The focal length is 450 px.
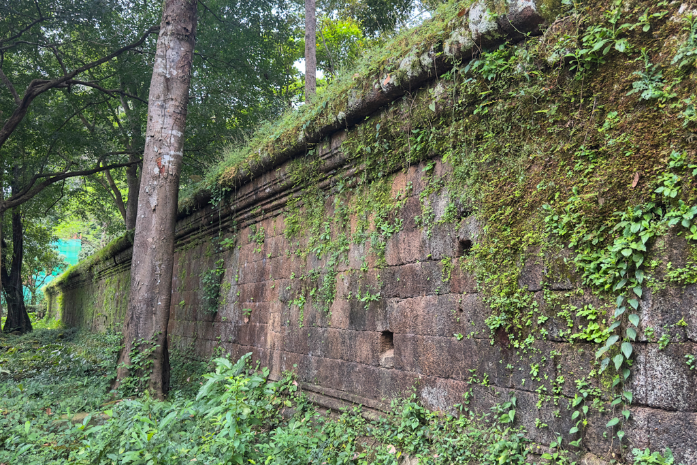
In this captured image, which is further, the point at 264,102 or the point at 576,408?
the point at 264,102

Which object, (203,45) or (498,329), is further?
(203,45)

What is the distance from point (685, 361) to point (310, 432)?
2.88 m

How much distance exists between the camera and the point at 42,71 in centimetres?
1012

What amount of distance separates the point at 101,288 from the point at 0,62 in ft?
21.7

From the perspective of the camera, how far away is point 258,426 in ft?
13.4

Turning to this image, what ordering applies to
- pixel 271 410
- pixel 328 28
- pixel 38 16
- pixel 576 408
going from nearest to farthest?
pixel 576 408, pixel 271 410, pixel 38 16, pixel 328 28

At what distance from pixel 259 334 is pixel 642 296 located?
4111mm

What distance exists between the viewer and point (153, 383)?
537cm

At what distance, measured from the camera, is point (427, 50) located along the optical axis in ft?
10.4

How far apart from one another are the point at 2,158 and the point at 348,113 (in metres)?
9.91

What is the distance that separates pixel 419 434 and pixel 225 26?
1013 cm

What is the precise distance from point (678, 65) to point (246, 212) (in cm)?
489

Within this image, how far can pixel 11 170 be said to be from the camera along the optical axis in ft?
35.8

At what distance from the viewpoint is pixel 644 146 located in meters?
2.17

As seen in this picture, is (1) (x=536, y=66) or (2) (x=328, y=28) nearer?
(1) (x=536, y=66)

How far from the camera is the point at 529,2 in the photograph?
2.59 meters

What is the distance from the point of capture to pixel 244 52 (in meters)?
10.8

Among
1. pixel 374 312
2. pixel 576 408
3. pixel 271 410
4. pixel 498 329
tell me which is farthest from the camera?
pixel 271 410

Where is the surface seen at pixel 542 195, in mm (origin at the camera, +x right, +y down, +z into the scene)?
(1117, -215, 2568)

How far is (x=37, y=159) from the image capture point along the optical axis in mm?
10258

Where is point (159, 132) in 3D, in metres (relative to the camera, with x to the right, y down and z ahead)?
(-2.54, -1.34, 6.01)

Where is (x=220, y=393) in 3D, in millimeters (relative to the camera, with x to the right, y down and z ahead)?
(-1209, 1522, 4234)
